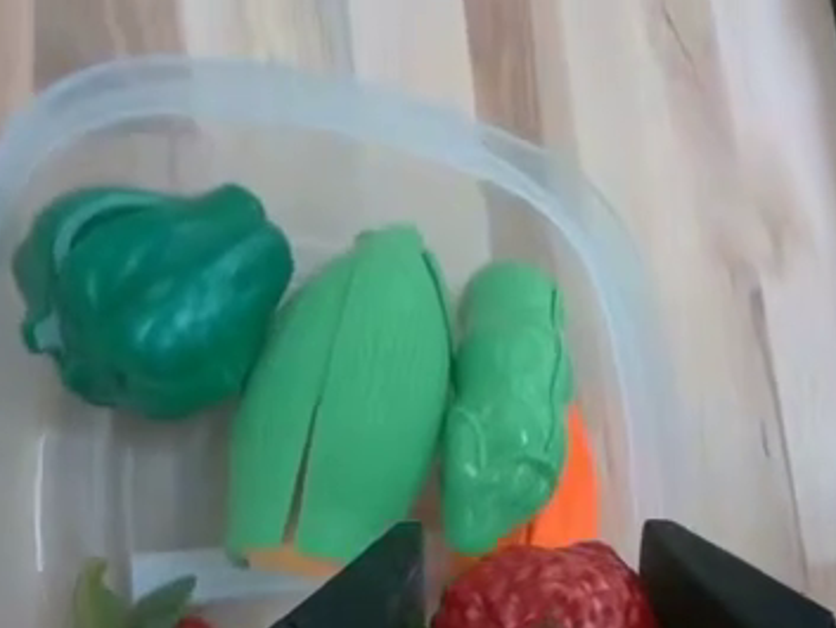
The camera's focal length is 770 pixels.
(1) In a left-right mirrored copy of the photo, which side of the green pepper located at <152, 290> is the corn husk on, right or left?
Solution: left
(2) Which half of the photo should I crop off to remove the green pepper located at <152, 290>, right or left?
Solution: left
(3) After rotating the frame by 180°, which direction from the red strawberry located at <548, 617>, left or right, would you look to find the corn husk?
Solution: right
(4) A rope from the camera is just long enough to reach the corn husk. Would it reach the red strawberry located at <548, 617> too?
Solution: yes
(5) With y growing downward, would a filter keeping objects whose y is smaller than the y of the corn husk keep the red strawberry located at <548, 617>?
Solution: no
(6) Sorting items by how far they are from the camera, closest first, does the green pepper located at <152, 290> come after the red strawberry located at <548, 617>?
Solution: yes
